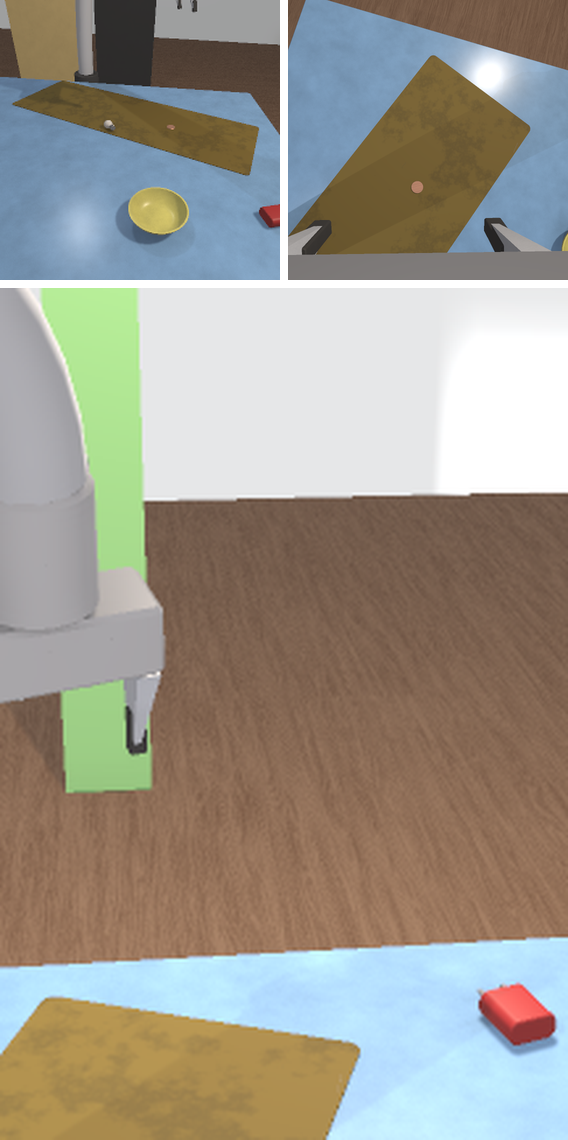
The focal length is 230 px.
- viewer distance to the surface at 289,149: 41 cm.
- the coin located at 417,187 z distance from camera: 41 cm.
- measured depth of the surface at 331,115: 42 cm.
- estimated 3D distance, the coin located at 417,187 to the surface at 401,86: 19 cm.
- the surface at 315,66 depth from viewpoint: 43 cm.
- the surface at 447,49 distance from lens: 45 cm.
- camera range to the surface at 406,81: 43 cm.
